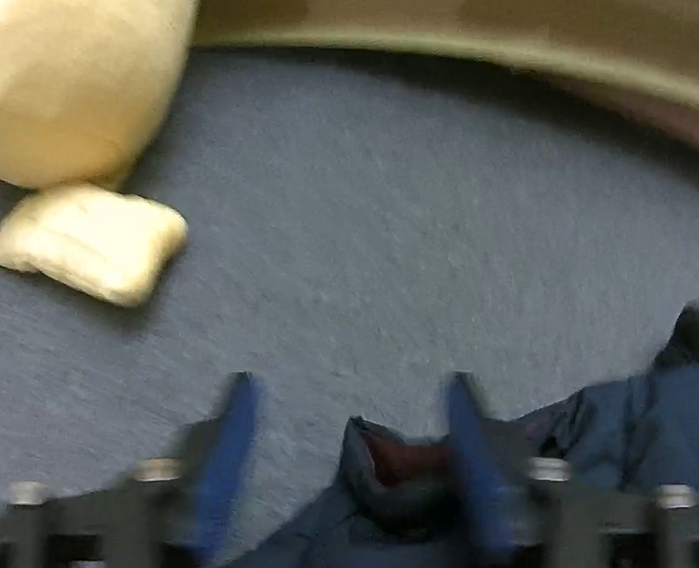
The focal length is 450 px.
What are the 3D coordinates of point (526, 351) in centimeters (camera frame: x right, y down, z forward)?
(8.0, 3.1, 19.3)

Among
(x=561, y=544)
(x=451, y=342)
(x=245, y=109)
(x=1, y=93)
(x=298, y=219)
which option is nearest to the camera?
(x=561, y=544)

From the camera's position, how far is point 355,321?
0.20 metres

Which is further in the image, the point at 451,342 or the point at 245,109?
the point at 245,109

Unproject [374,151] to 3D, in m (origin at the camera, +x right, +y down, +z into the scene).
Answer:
(0.015, -0.080, 0.267)

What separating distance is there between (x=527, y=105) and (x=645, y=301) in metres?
0.19

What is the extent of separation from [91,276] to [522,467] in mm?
172

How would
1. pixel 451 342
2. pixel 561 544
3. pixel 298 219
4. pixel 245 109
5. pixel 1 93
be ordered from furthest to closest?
pixel 245 109, pixel 298 219, pixel 451 342, pixel 1 93, pixel 561 544

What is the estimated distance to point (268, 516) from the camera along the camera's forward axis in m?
0.14

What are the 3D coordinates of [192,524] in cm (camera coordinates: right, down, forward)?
(-2.7, 4.2, 6.8)

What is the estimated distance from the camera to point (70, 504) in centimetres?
7.1

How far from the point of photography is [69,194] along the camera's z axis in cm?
18.3

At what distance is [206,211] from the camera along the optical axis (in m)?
0.23

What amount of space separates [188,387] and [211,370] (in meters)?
0.01

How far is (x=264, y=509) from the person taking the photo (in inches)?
5.74

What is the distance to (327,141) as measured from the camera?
26.9 centimetres

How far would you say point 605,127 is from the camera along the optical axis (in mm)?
322

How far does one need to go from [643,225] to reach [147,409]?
30.4 centimetres

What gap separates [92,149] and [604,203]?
0.30m

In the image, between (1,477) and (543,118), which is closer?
(1,477)

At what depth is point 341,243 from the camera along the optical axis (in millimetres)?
222

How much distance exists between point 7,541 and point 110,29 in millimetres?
193

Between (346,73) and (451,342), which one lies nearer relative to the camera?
(451,342)
